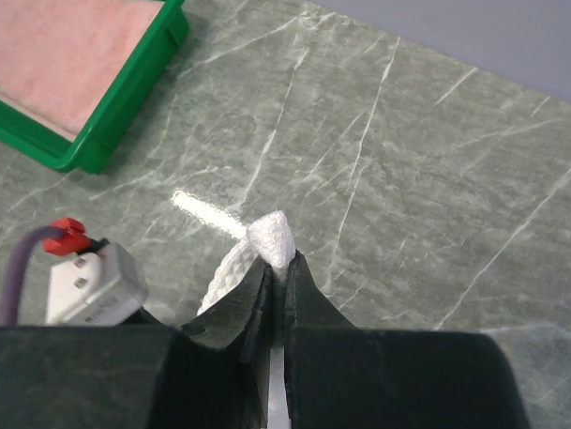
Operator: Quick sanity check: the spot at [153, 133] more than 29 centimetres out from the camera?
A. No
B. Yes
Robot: B
